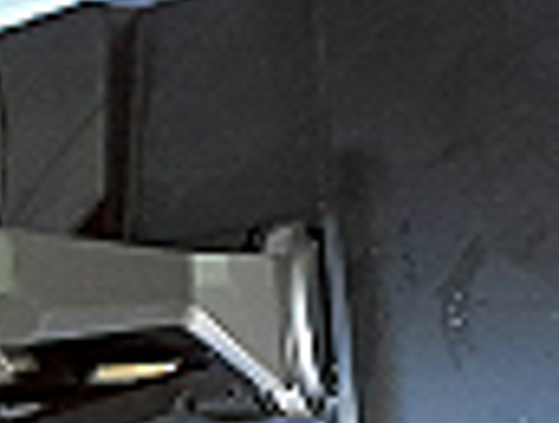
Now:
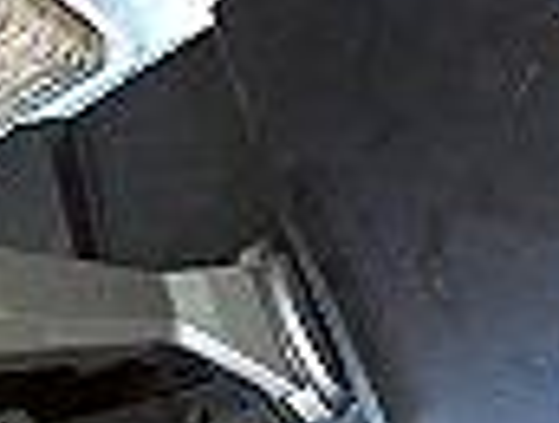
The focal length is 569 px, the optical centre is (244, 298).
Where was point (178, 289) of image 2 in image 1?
[200, 272]
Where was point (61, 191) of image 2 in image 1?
[108, 90]
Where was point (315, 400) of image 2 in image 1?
[298, 400]
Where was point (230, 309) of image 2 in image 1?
[245, 299]
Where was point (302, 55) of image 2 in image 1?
[399, 30]
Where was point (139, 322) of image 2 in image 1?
[156, 308]
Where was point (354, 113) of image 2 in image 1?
[431, 113]
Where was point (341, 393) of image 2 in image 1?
[323, 392]
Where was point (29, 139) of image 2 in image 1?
[90, 20]
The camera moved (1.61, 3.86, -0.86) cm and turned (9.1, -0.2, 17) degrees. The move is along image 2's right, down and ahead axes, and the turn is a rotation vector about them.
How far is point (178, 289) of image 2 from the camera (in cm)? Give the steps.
Same point in image 1: (200, 272)
Lens distortion: small
Corrected for the turn = (200, 272) rotated by (-9.1, 0.2, -17) degrees = (209, 375)
Parallax in y = 375 − 289 = 86 px
Pixels from centre = 375 − 298 = 77 px
Depth = (focal length × move down − pixels from centre × move ahead) / parallax = (569 × 3.86 − 77 × (-0.86)) / 86 = (2196.34 − (-66.22)) / 86 = 2262.56 / 86 = 26.3 cm
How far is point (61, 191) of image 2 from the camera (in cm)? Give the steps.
Same point in image 1: (108, 90)
Lens distortion: small
Corrected for the turn = (108, 90) rotated by (-9.1, 0.2, -17) degrees = (75, 232)
Parallax in y = 232 − 191 = 41 px
Pixels from centre = 232 − 298 = -66 px
Depth = (focal length × move down − pixels from centre × move ahead) / parallax = (569 × 3.86 − (-66) × (-0.86)) / 41 = (2196.34 − 56.76) / 41 = 2139.58 / 41 = 52.2 cm
